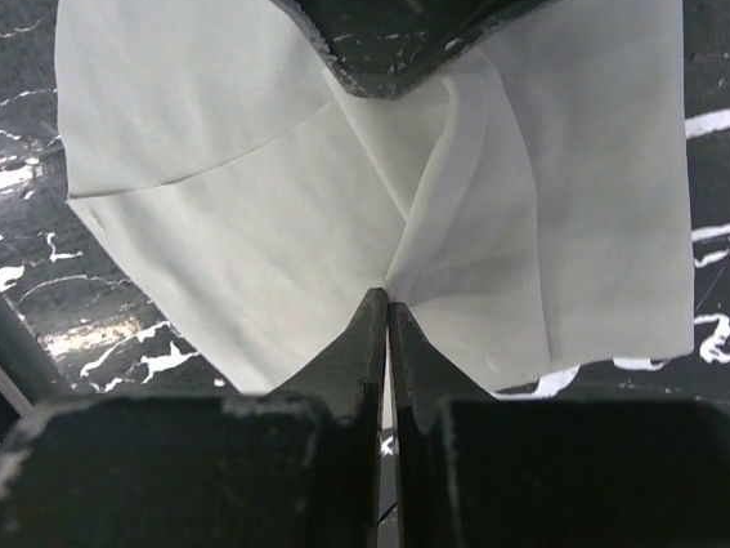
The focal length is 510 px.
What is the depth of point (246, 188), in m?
0.15
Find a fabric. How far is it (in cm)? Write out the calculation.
Pixel: (511, 196)
Edges: (67, 161), (684, 161)
Span in pixels = 684 − 67 = 617 px
Real span ≈ 17.9 cm
Depth = focal length × real span / span in pixels = 510 × 17.9 / 617 = 14.8 cm
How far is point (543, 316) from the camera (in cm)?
16.7
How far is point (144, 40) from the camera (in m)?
0.13
